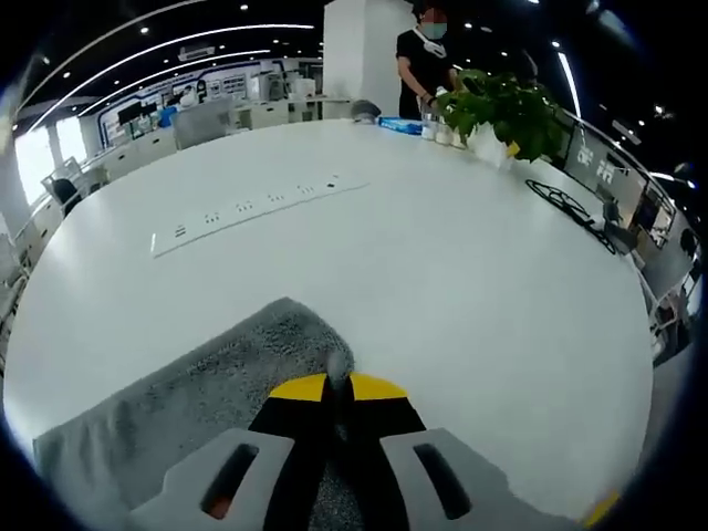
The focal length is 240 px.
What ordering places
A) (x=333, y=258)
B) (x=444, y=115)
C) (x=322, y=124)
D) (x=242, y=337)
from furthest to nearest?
(x=322, y=124) → (x=444, y=115) → (x=333, y=258) → (x=242, y=337)

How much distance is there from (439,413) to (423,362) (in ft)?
0.12

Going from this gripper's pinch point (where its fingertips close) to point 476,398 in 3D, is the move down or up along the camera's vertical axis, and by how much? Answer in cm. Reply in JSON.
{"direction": "down", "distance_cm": 3.2}

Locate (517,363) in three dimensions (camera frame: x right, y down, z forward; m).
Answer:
(0.125, 0.070, 0.128)

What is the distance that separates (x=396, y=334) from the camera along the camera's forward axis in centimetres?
14.9

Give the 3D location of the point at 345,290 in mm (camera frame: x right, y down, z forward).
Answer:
(-1, 17, 175)

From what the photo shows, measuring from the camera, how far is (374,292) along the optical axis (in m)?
0.17

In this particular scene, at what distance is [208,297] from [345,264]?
0.383ft

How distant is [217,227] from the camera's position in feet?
0.75

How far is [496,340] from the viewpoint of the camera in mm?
144

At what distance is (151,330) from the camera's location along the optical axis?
0.433 feet

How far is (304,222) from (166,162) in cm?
57.1

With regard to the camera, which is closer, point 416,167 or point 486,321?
point 486,321

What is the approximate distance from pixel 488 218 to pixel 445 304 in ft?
0.61

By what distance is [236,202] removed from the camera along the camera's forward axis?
0.27m

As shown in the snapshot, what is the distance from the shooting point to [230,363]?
0.11 meters

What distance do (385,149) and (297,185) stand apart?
0.26 m

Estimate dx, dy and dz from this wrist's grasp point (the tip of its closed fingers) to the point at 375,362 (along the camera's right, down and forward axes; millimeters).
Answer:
(20, 7, 10)

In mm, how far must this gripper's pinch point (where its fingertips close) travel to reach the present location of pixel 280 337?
37

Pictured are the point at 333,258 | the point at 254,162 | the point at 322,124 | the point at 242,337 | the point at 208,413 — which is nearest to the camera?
the point at 208,413

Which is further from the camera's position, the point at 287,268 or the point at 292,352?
the point at 287,268

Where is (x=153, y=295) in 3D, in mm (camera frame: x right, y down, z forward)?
(-175, 25, 156)

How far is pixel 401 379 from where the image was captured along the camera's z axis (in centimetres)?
12.6

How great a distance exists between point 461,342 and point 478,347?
0.01m

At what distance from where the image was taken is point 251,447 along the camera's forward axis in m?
0.05

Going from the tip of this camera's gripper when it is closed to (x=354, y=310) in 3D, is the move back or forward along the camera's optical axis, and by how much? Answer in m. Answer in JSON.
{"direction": "forward", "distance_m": 0.038}

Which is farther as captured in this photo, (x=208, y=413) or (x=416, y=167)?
(x=416, y=167)
